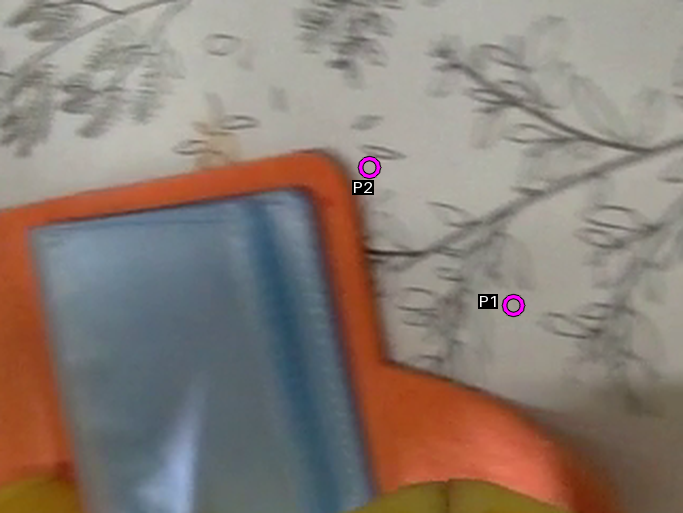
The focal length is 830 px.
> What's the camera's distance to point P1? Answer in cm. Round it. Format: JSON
{"estimate_cm": 10}
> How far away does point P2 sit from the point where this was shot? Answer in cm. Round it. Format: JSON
{"estimate_cm": 11}
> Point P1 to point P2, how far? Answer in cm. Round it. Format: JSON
{"estimate_cm": 3}
